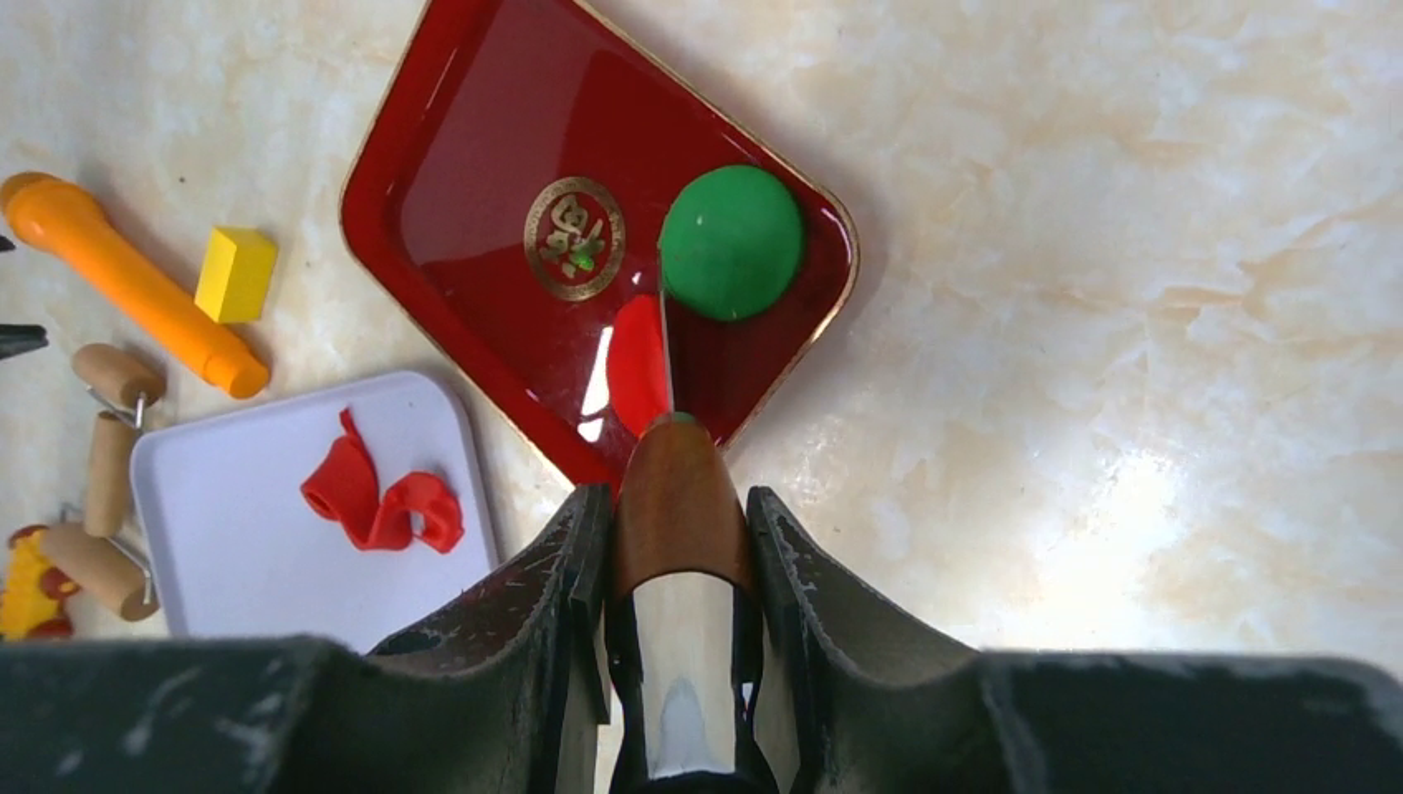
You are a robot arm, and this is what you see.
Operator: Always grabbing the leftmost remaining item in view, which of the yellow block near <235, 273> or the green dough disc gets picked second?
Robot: the green dough disc
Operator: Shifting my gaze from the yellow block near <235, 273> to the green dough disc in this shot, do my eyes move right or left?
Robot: right
